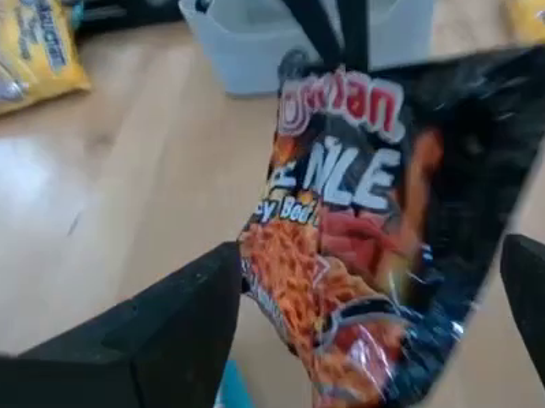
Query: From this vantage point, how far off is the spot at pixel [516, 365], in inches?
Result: The camera is 7.8 in from the spot at pixel [516, 365].
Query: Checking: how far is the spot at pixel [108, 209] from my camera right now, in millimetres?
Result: Close to 332 mm.
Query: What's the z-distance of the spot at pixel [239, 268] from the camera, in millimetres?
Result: Maybe 105 mm.
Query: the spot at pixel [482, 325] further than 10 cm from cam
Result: Yes.
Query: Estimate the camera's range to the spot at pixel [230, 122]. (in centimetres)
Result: Somewhere near 36.9 cm.
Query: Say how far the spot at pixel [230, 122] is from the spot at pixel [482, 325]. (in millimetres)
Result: Roughly 244 mm in a straight line.
